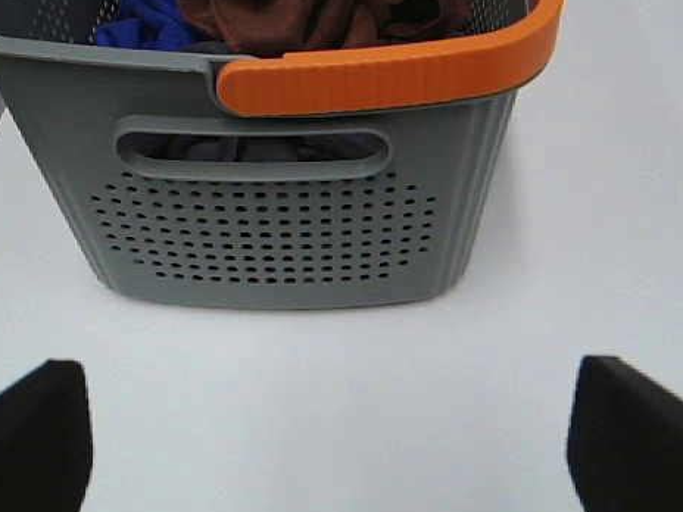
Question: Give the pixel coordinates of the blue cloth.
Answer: (149, 6)

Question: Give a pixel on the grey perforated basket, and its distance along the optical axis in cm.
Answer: (290, 214), 35.2 cm

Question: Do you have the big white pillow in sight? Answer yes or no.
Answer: No

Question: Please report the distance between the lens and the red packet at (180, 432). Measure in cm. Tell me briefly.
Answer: No red packet in view, so I can't say.

